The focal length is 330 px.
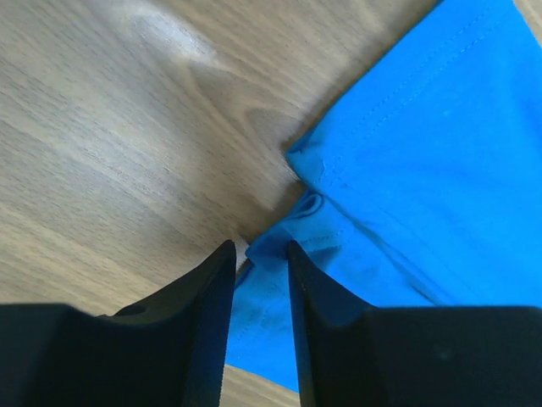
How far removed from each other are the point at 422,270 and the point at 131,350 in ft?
0.509

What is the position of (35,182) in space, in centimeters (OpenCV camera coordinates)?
(-9.5, -1.0, 13.1)

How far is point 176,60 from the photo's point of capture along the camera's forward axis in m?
0.123

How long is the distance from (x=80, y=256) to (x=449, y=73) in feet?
0.565

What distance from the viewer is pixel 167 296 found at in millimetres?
85

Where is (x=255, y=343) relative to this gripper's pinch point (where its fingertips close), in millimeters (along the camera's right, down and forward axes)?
(-3, 53, 20)

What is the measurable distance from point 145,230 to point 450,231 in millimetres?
145

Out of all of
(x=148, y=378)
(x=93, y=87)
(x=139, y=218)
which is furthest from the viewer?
(x=139, y=218)

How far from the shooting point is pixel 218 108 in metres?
0.131

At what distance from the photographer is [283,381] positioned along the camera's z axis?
7.23 inches

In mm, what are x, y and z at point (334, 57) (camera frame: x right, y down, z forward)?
(24, -59, 130)

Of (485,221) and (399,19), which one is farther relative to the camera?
(485,221)

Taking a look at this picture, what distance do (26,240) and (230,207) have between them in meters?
0.087

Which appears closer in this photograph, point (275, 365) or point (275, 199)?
point (275, 199)

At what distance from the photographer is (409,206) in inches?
6.09

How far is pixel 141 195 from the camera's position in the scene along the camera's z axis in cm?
13.9

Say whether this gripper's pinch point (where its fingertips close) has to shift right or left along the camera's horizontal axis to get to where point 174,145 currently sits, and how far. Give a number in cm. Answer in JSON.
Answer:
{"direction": "left", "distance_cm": 3.4}

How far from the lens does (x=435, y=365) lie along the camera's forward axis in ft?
0.097

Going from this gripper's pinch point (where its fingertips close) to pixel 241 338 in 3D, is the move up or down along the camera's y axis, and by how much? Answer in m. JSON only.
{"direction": "down", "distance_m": 0.049}

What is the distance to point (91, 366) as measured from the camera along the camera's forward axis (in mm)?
38

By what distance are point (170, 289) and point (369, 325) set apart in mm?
69

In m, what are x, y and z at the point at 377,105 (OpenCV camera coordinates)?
(0.042, -0.041, 0.133)

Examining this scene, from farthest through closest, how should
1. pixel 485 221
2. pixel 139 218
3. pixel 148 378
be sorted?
pixel 485 221, pixel 139 218, pixel 148 378

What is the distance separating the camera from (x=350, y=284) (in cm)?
16.4

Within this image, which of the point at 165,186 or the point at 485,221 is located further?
the point at 485,221

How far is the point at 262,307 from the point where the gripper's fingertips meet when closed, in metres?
0.035

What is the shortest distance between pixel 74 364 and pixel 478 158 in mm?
165
